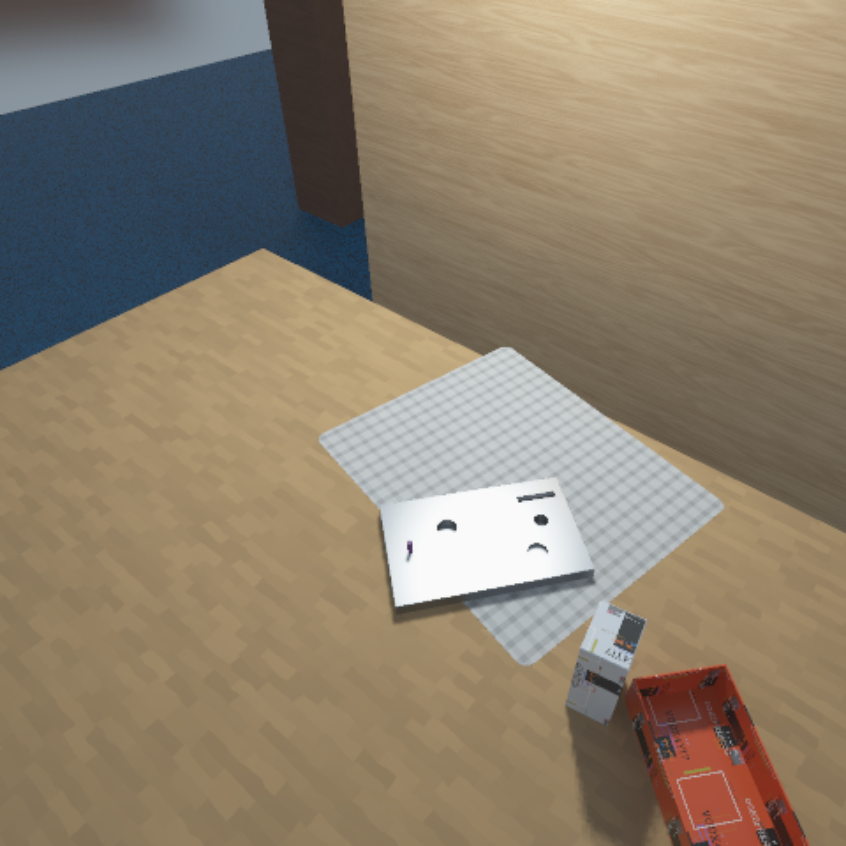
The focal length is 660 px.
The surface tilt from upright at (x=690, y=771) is 90 deg.
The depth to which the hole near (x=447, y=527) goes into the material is 0.011 meters.
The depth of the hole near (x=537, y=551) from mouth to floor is 0.006 meters.
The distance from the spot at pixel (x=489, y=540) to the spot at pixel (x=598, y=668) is 0.203 meters.
